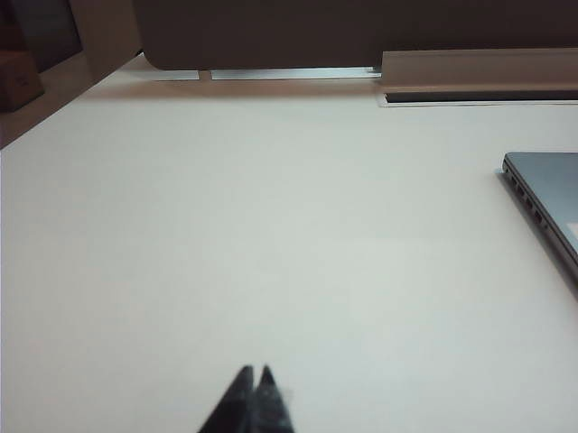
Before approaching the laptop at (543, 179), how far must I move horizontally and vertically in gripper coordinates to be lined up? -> The in-plane displacement from the gripper axis to the laptop at (543, 179) amounts to 0.236 meters to the right and 0.076 meters down.
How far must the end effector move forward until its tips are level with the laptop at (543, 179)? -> The laptop at (543, 179) lies ahead of the gripper tips, along the gripper axis, by 0.291 meters.
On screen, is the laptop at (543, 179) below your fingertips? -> No.
